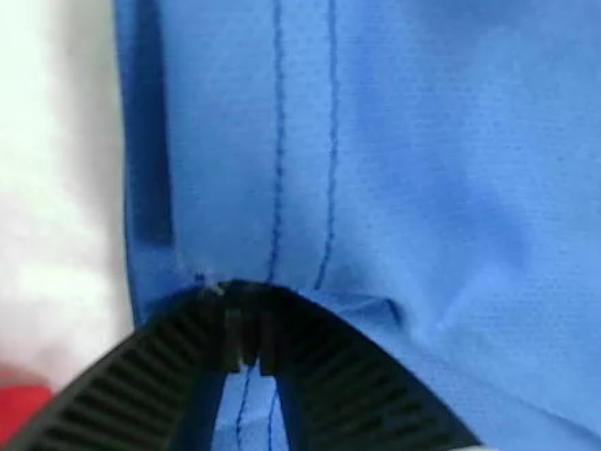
Say the depth of the surface at (530, 63). (in m)
Answer: 0.111 m
Say the depth of the surface at (64, 0). (in m)
Answer: 0.102 m
From the camera, how far is the surface at (72, 244) (m)?
Answer: 0.126 m
Tell me how far into the scene the surface at (293, 229) sits, measured from the camera. (in m)
Answer: 0.109 m
Is the separation between the surface at (38, 446) and the camera under 0.18 m? True or false?
Answer: true
How far is the surface at (250, 56) from me, looking through this camera (m)?
Answer: 0.096 m
